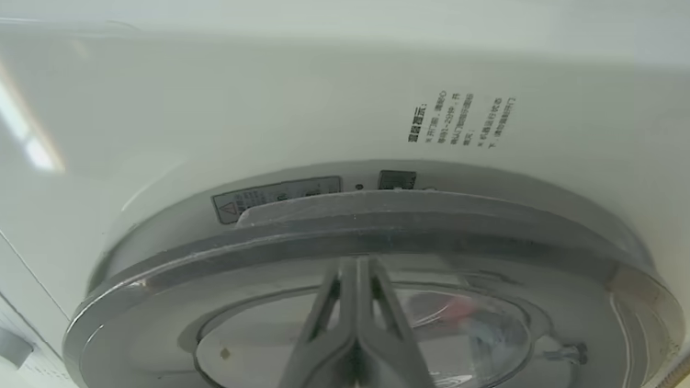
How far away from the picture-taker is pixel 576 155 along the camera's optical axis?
18.8 cm

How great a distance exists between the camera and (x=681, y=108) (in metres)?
0.17

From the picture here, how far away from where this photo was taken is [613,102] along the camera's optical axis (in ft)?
0.56

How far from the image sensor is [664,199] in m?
0.21

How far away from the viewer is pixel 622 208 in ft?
0.69

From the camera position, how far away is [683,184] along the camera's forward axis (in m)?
0.20

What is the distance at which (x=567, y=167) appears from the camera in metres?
0.19

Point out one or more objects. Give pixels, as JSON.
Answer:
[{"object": "washing machine door", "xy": [138, 342]}]

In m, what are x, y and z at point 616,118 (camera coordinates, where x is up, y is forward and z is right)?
(0.029, 0.174, 0.103)

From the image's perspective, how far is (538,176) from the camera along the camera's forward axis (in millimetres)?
195
